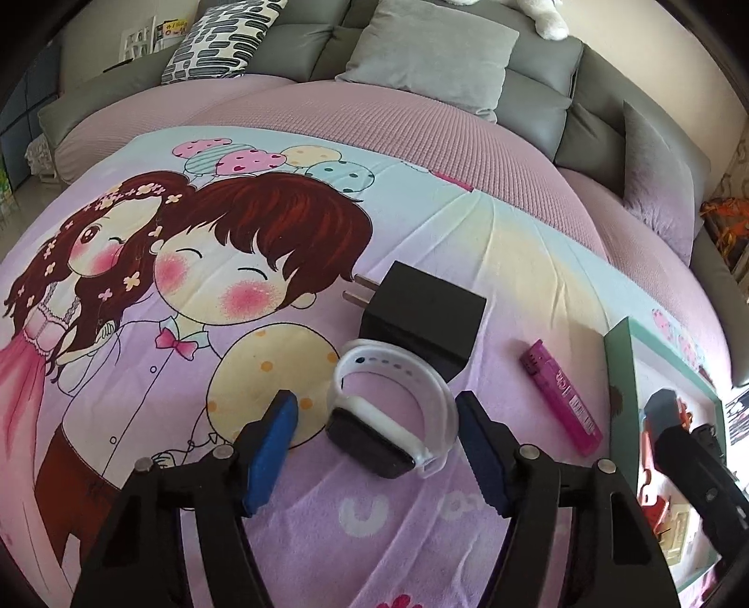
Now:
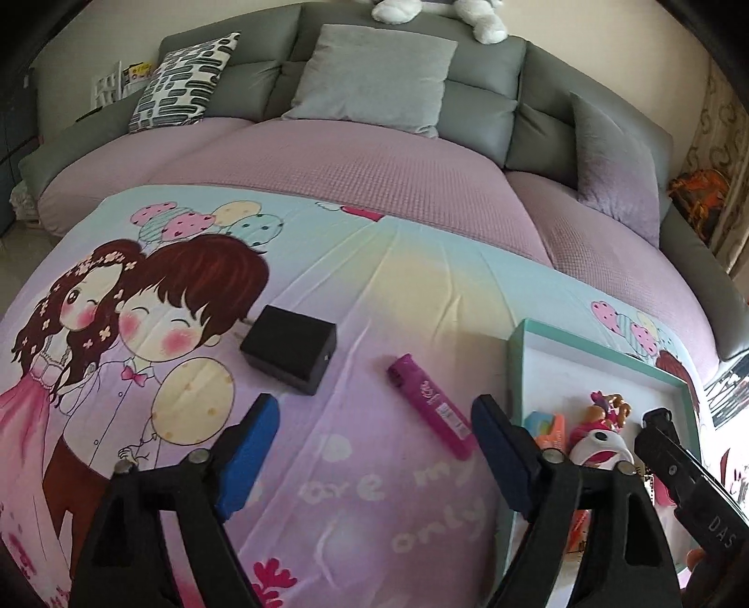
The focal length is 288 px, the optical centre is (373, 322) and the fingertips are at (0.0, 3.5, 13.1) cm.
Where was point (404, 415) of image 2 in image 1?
[536, 407]
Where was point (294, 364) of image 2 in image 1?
[442, 339]
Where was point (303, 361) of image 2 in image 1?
[460, 337]
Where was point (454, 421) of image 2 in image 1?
[583, 415]
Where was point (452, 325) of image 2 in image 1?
[564, 314]
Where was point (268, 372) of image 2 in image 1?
[404, 348]
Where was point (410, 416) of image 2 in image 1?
[541, 409]
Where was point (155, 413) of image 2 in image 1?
[212, 403]
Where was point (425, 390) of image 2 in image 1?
[560, 381]
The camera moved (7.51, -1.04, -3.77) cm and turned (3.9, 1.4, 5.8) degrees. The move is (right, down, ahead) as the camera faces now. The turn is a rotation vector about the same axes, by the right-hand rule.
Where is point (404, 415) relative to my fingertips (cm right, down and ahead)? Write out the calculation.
Match in image 1: (536, 407)
Lens distortion: too large to triangulate
Depth by eye ≈ 17.6 cm
Right of the camera ≈ 2.0 cm
Down from the camera ≈ 5.9 cm
Offset = (right, down, depth) − fingertips = (2.0, 5.9, 17.6) − (0.0, 3.5, 13.1) = (2.0, 2.4, 4.5) cm
Between the fingers? no
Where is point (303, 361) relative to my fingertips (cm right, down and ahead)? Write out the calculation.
Match in image 1: (460, 337)
Lens distortion: small
Corrected for the turn = (460, 337) rotated by (-3.9, -1.4, -5.8) degrees = (455, 348)
Disparity in x = 455 − 303 = 152 px
Pixels from centre = 455 − 373 = 82 px
Depth = (focal length × move right − pixels from centre × move ahead) / disparity = (288 × 7.51 − 82 × (-3.77)) / 152 = (2162.88 − (-309.14)) / 152 = 2472.02 / 152 = 16.3 cm
Right of the camera = (x − centre x) × depth / focal length = (303 − 373) × 16.3 / 288 = -4.0 cm
Down from the camera = (y − centre y) × depth / focal length = (361 − 322) × 16.3 / 288 = 2.2 cm
Offset = (right, down, depth) − fingertips = (-4.0, 2.2, 16.3) − (0.0, 3.5, 13.1) = (-4.0, -1.3, 3.2) cm
Between the fingers? no
